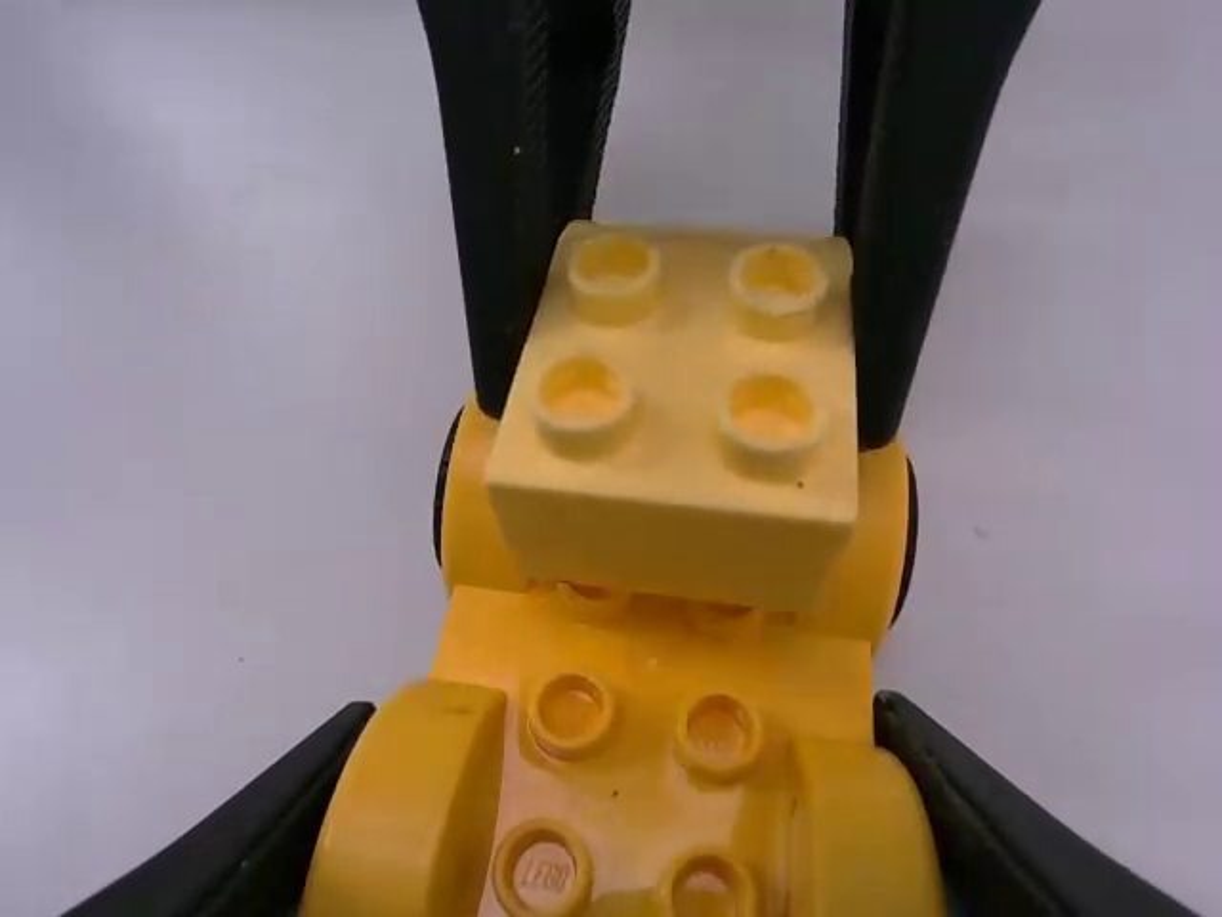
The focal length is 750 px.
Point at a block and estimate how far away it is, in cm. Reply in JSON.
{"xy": [673, 457], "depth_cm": 7.0}
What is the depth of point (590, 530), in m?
0.075
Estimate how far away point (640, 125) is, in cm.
18.9
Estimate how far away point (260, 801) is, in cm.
6.8
